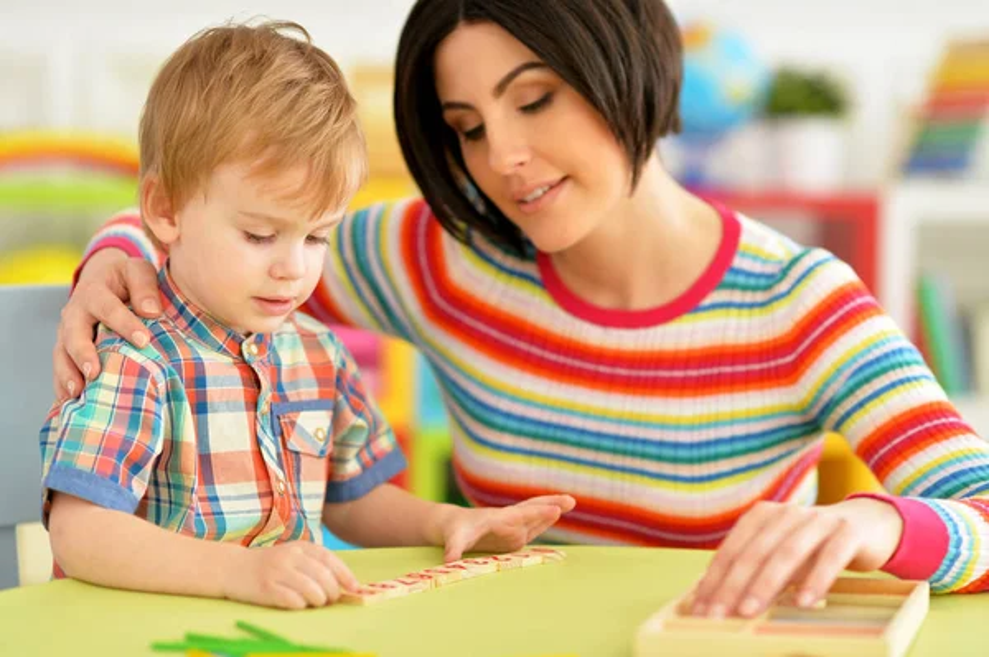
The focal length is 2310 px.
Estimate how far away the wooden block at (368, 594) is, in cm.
135.1
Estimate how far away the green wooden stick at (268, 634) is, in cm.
128.3
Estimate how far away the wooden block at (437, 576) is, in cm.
141.3
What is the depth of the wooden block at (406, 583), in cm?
138.8
